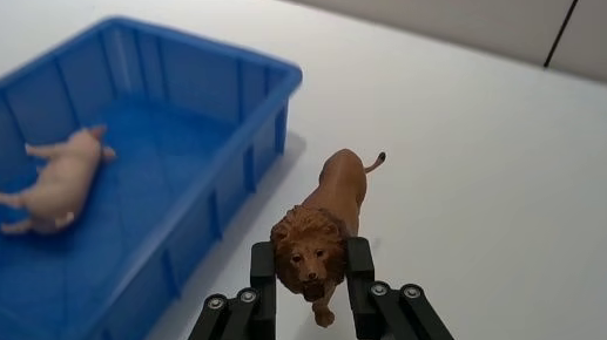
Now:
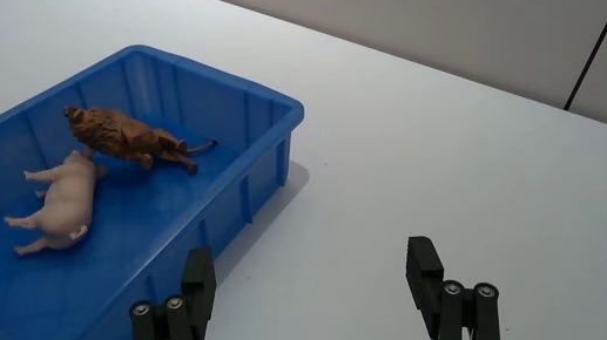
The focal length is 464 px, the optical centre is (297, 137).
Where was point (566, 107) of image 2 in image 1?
[546, 64]
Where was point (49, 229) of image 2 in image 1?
[42, 212]
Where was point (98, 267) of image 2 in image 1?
[98, 250]
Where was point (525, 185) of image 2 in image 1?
[519, 140]
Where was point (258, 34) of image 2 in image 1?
[235, 8]
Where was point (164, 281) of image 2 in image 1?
[178, 254]
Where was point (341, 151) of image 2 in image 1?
[335, 118]
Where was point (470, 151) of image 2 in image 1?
[462, 111]
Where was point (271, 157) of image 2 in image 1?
[271, 124]
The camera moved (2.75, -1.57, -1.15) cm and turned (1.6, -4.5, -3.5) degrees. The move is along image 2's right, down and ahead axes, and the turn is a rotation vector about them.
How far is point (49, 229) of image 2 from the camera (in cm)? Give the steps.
Same point in image 1: (42, 212)
Lens distortion: small
Without the rotation = (42, 212) rotated by (-1.6, 4.5, 3.5) degrees = (82, 208)
Shift in x = 82 − 49 = 33 px
Pixels from centre = 82 − 297 = -215 px
Depth = (focal length × move right − pixels from centre × move ahead) ÷ shift = (464 × 2.75 − (-215) × (-1.15)) ÷ 33 = (1276 − 247.25) ÷ 33 = 1028.75 ÷ 33 = 31.2 cm
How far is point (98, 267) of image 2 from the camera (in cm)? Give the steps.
Same point in image 1: (98, 250)
Lens distortion: small
Without the rotation = (98, 250) rotated by (-1.6, 4.5, 3.5) degrees = (132, 249)
Shift in x = 132 − 98 = 34 px
Pixels from centre = 132 − 297 = -165 px
Depth = (focal length × move right − pixels from centre × move ahead) ÷ shift = (464 × 2.75 − (-165) × (-1.15)) ÷ 34 = (1276 − 189.75) ÷ 34 = 1086.25 ÷ 34 = 31.9 cm
